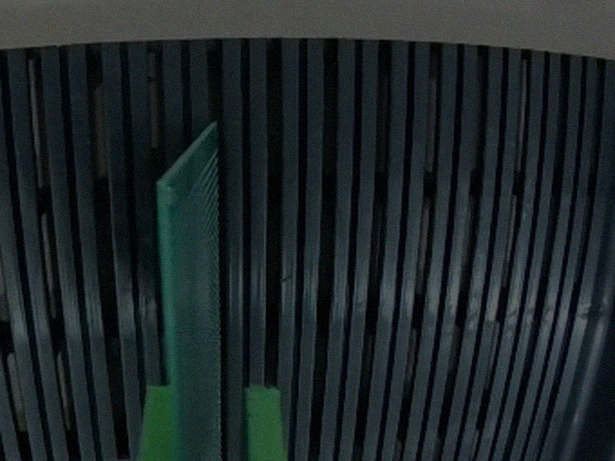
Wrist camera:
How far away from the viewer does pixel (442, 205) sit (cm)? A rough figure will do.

19

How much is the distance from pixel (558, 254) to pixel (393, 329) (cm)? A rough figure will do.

6

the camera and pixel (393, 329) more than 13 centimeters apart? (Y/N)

Y

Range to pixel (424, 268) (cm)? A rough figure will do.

20

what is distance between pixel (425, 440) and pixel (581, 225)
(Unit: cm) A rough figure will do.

9

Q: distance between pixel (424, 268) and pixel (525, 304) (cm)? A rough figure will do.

4

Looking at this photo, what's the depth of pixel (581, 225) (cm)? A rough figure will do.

21

